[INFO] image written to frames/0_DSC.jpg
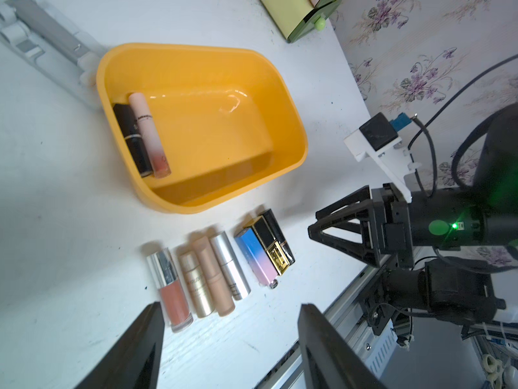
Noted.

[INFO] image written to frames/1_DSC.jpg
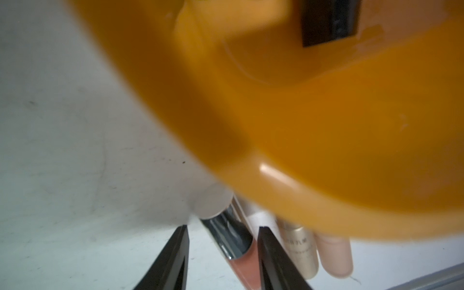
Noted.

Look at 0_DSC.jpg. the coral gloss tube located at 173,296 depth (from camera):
21 cm.
